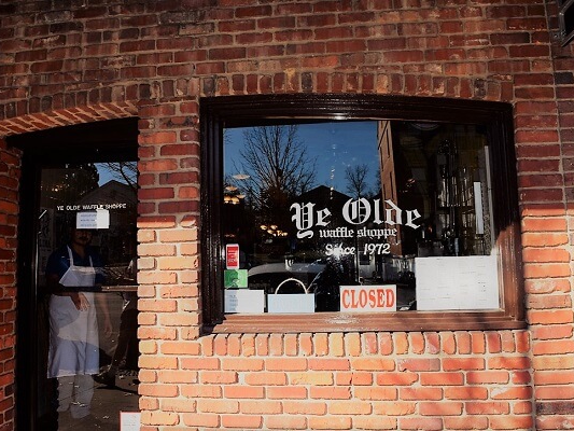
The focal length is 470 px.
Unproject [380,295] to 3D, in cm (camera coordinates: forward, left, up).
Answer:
(310, -62, -53)

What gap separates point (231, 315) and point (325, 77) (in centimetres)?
166

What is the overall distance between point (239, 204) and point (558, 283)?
2.05m

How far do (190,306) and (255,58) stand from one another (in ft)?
5.40

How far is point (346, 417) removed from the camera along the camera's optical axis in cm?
281

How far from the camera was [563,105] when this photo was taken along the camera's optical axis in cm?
295

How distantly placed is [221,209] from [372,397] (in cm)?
151

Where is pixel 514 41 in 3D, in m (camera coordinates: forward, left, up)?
(3.00, -1.45, 1.11)

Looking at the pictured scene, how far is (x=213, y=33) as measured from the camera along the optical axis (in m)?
3.08

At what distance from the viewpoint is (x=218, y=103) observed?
309cm

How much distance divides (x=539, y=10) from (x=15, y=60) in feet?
11.6

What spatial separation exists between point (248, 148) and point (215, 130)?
10.7 inches

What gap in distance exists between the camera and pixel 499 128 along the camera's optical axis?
3.07m

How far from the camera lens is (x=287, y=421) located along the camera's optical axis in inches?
111

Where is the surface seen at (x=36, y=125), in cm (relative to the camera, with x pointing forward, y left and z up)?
(333, 181, 65)

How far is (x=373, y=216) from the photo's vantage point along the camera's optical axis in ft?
10.4

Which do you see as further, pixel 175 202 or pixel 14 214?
pixel 14 214

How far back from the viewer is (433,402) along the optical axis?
9.22 ft

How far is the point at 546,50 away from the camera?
2.98 m
